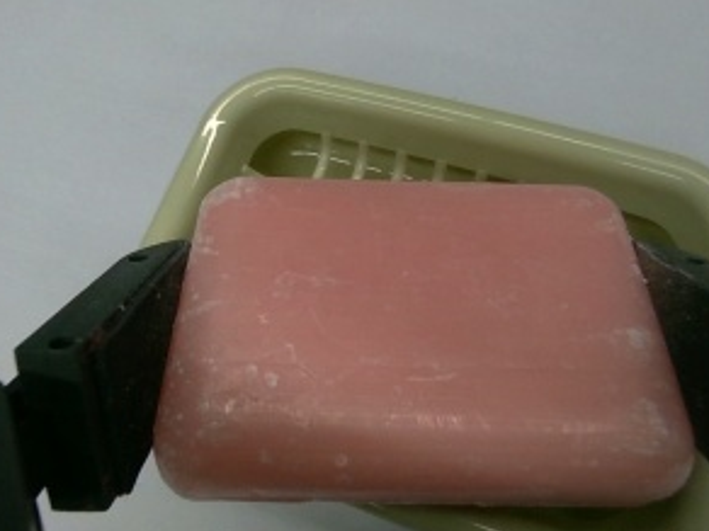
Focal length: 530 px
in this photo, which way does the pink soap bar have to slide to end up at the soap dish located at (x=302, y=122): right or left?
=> Left.
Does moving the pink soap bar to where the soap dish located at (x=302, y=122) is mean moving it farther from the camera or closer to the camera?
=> Farther.
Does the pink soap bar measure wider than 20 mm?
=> Yes.
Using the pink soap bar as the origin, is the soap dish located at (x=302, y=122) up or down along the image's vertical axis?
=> Up.
